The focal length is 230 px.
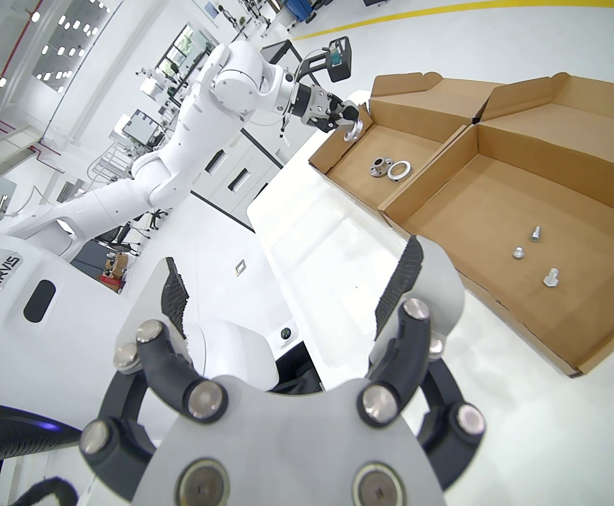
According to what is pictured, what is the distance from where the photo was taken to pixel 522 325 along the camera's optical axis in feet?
0.753

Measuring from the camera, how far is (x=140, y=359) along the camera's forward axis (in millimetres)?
71

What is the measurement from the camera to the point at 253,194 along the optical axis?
115.9cm

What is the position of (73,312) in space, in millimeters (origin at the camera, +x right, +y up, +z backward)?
(-318, -97, -322)

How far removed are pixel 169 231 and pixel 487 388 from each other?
4794mm

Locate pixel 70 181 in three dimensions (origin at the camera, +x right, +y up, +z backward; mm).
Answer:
(-5158, 1477, -5154)

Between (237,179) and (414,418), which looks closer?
(414,418)

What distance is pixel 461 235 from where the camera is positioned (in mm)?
365

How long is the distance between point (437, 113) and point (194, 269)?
9.643 feet

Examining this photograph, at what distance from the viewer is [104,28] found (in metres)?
4.073

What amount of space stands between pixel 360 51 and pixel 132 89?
499.7cm

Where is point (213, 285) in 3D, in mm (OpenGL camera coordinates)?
(-835, -414, -2377)

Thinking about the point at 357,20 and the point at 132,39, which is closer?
the point at 357,20

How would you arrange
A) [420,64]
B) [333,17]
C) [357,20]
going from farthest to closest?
[333,17] → [357,20] → [420,64]

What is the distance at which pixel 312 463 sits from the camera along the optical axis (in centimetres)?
4.6

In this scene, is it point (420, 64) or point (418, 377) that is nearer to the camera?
point (418, 377)

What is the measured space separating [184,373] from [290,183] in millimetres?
768

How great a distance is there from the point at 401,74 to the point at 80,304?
88.0 cm

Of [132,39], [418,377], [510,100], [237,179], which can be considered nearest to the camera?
[418,377]

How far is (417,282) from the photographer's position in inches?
3.10

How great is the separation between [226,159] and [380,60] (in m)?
2.047

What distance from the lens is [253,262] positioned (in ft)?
6.665

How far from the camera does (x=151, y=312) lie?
0.290ft
